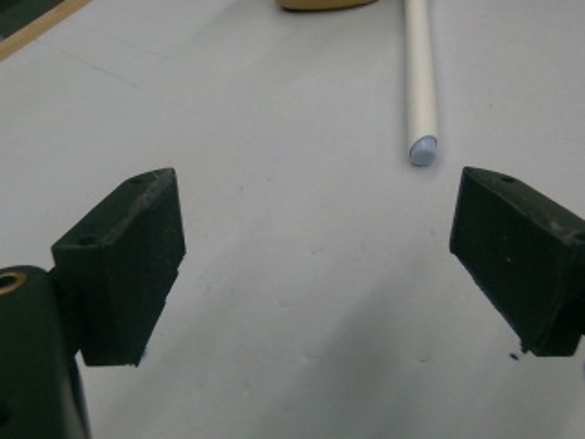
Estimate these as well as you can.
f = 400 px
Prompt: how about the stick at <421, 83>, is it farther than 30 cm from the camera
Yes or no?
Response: No.

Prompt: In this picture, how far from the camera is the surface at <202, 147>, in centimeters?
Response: 20.7 cm from the camera.

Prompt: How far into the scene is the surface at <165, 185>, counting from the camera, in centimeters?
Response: Maybe 9.8 cm.

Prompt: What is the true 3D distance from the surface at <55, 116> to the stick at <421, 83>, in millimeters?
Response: roughly 227 mm

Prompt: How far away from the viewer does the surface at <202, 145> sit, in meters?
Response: About 0.208 m from the camera.

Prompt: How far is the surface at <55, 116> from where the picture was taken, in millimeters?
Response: About 258 mm.

